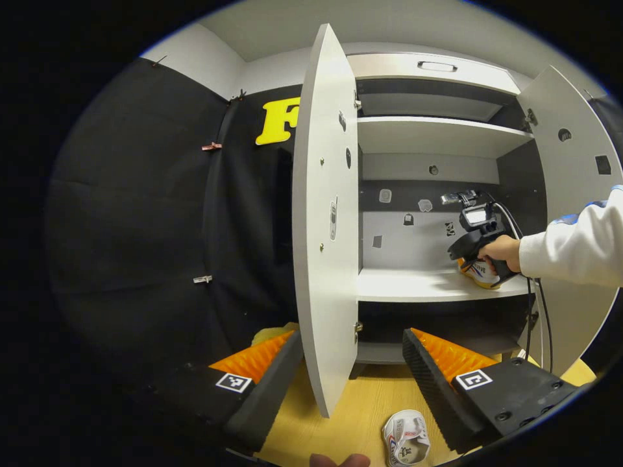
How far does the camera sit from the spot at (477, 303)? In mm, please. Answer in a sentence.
The camera is separated from the spot at (477, 303) by 505 mm.
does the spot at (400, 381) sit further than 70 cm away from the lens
no
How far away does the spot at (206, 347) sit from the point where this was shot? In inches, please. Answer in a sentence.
The estimated depth of the spot at (206, 347) from the camera is 30.6 in.
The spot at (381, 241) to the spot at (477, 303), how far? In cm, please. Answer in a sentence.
The distance from the spot at (381, 241) to the spot at (477, 303) is 43.8 cm.
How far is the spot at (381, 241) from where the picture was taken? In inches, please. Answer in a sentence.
From the viewpoint of this photo, the spot at (381, 241) is 25.8 in away.
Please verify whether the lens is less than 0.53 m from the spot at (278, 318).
no
